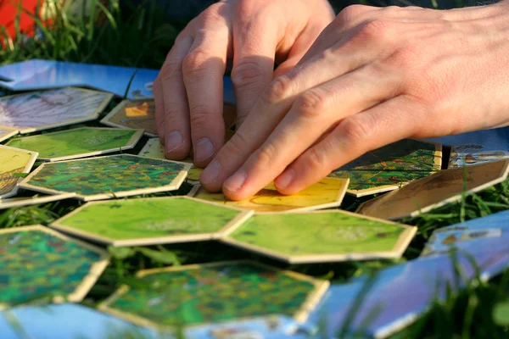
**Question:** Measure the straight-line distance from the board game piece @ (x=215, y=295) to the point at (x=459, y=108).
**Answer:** approx. 17.1 centimetres

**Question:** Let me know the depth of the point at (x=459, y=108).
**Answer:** approx. 45.7 centimetres

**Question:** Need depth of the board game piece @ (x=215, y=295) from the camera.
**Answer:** approx. 36.0 centimetres

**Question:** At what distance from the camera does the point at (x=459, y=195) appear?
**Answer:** approx. 42.7 centimetres

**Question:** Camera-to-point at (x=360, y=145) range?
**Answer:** approx. 43.3 centimetres

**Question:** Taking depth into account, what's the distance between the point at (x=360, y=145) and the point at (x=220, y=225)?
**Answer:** approx. 8.2 centimetres

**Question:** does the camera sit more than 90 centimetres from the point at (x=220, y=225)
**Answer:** no

